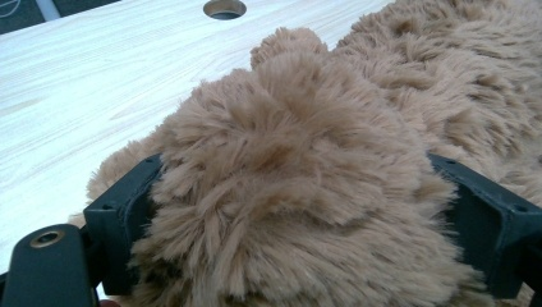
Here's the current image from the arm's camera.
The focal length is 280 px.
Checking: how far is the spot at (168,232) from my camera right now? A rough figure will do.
Somewhere near 6 cm.

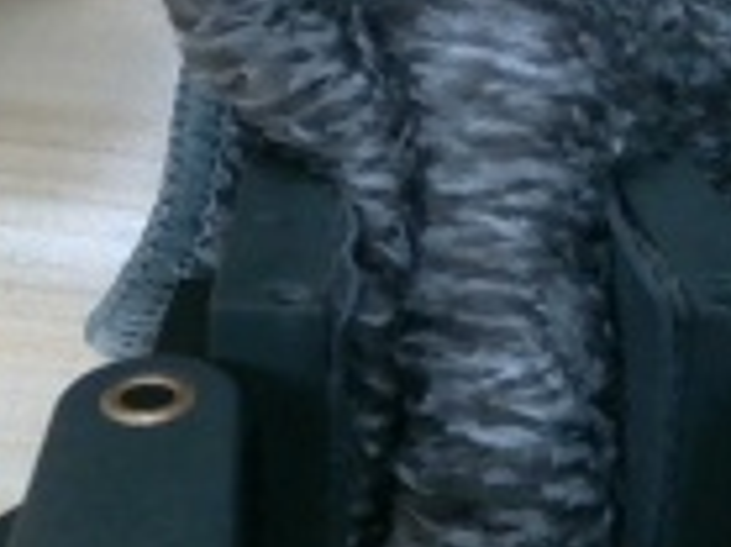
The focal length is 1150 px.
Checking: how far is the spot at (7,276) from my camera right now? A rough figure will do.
Somewhere near 16 cm.

